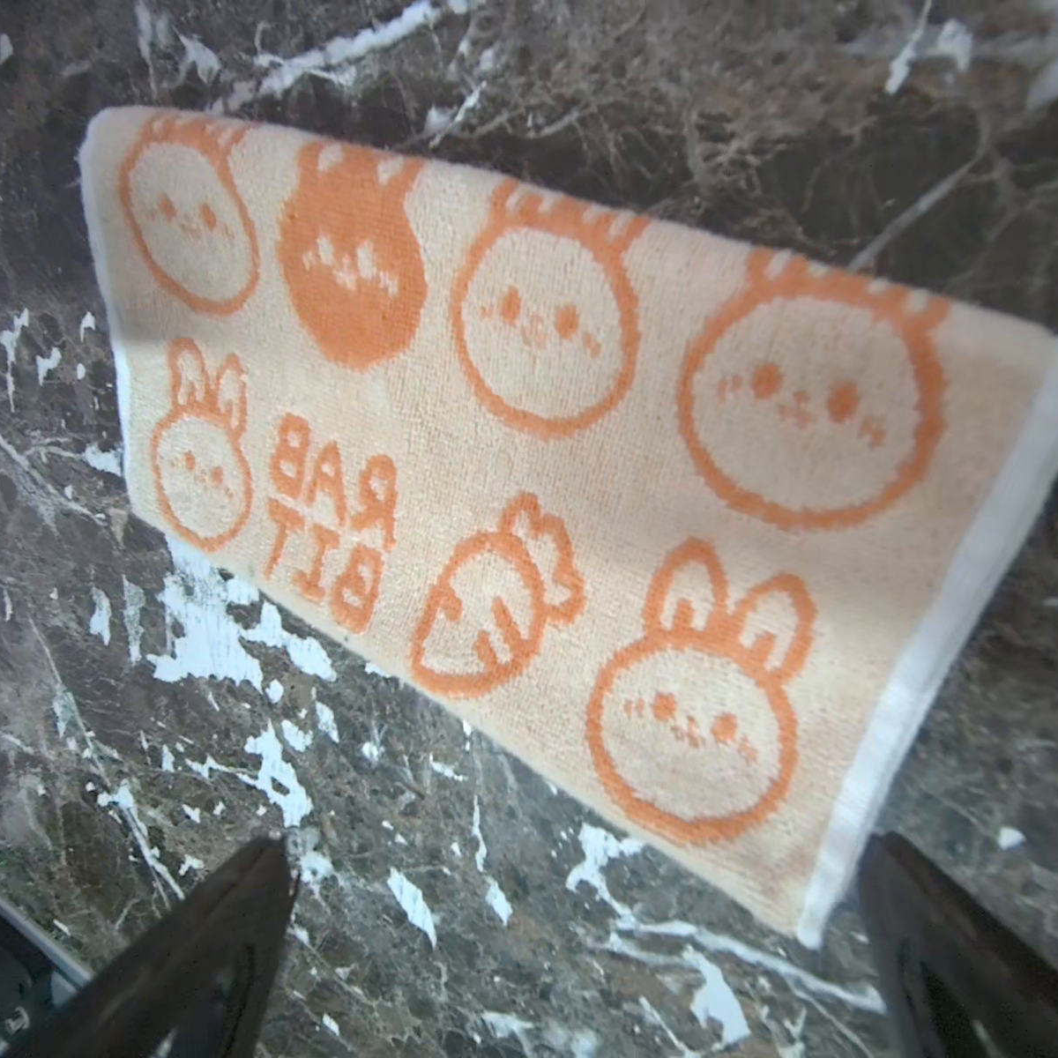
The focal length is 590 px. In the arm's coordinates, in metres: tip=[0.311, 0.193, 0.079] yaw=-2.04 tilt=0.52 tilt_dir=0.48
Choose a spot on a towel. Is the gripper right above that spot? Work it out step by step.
Towel: pixel (637, 472)
Spot straight below the gripper: (665, 709)
Error right in the image ≈ -0.007 m
Error up in the image ≈ 0.055 m
Image right, in the arm's axes = (cos(yaw), sin(yaw)) = (cos(-2.04), sin(-2.04)) = (-0.452, -0.892)
Image up, in the arm's axes = (-sin(yaw), cos(yaw)) = (0.892, -0.452)
Move = error right * image right + error up * image up = -0.007 * (-0.452, -0.892) + 0.055 * (0.892, -0.452) = (0.052, -0.019) m
Target = tip + move = (0.311, 0.193) + (0.052, -0.019) = (0.363, 0.174) m
Distance to move = sqrt(0.052^2 + (-0.019)^2) = 0.055 m
Lined up (within 0.02 m)? 0.055 >= 0.02, so no
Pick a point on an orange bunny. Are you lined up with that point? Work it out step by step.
Orange bunny: pixel (690, 711)
Spot straight below the gripper: (665, 709)
Error right in the image ≈ 0.006 m
Error up in the image ≈ 0.000 m
Image right, in the arm's axes = (cos(yaw), sin(yaw)) = (cos(-2.04), sin(-2.04)) = (-0.452, -0.892)
Image up, in the arm's axes = (-sin(yaw), cos(yaw)) = (0.892, -0.452)
Move = error right * image right + error up * image up = 0.006 * (-0.452, -0.892) + 0.000 * (0.892, -0.452) = (-0.003, -0.005) m
Target = tip + move = (0.311, 0.193) + (-0.003, -0.005) = (0.308, 0.188) m
Distance to move = sqrt((-0.003)^2 + (-0.005)^2) = 0.006 m
Lined up (within 0.02 m)? 0.006 < 0.02, so yes
